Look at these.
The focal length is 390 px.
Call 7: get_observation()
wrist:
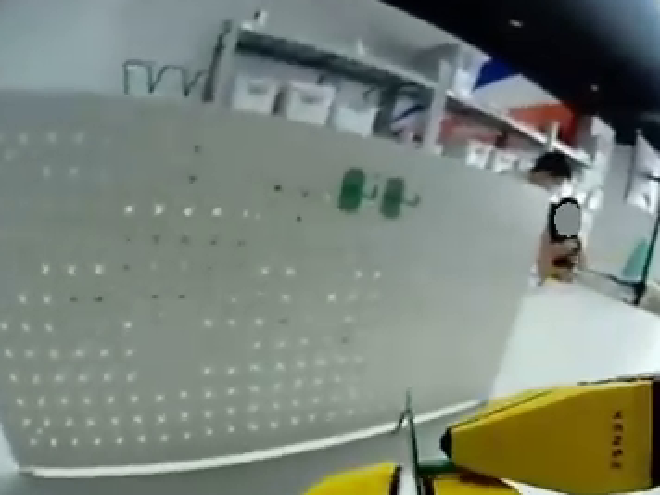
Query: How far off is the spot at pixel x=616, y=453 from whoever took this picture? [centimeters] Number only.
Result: 5.7
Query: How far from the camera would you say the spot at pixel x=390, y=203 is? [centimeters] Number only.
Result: 40.7
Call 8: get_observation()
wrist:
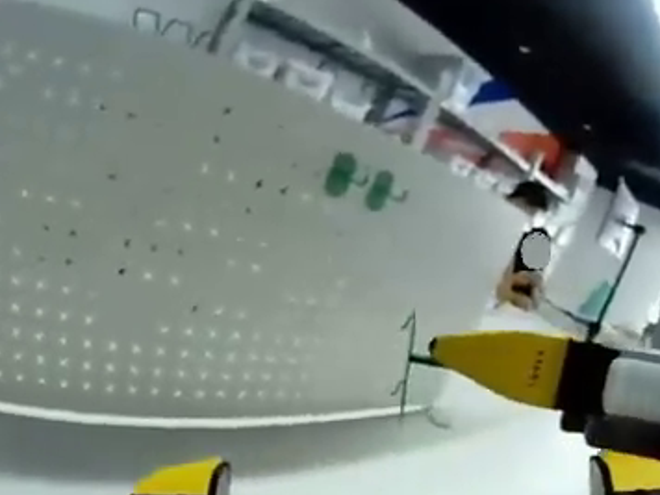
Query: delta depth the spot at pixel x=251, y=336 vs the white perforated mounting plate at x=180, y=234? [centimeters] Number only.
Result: 7.5
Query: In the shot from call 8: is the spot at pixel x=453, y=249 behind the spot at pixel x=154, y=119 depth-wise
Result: yes
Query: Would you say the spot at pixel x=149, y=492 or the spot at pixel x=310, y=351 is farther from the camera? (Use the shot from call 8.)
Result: spot at pixel x=310, y=351
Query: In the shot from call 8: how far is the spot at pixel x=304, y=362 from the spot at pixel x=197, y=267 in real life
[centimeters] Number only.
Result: 18.1
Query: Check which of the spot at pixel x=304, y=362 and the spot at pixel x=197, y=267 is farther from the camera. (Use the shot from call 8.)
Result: spot at pixel x=304, y=362
